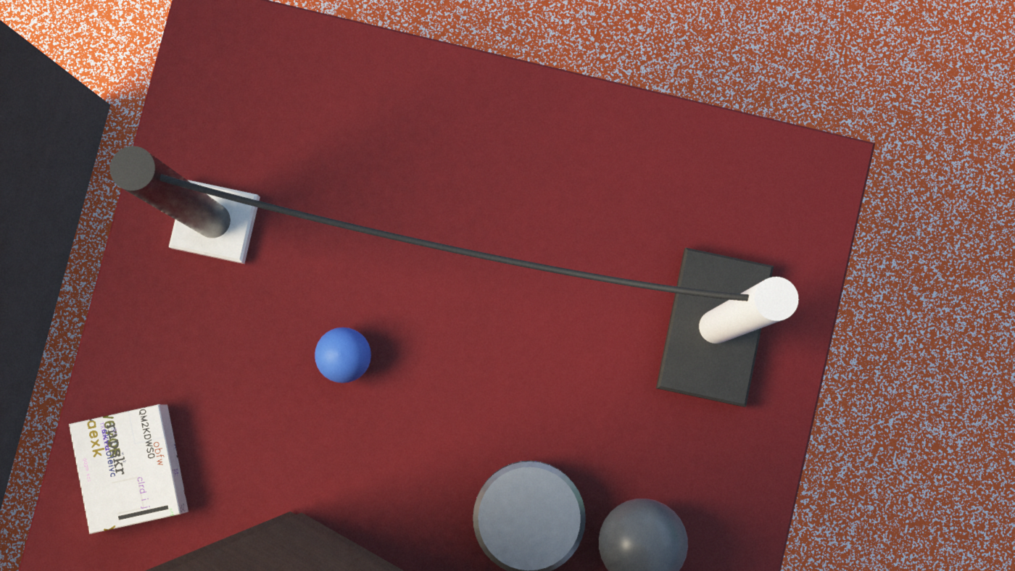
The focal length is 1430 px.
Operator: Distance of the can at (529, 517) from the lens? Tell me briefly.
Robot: Approximately 107.7 cm.
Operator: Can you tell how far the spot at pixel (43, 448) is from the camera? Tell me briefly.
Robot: About 194.6 cm from the camera.
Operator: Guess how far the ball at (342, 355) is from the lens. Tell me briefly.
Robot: About 108.2 cm.
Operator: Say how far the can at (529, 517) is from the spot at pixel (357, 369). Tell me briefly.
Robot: They're about 17.2 cm apart.
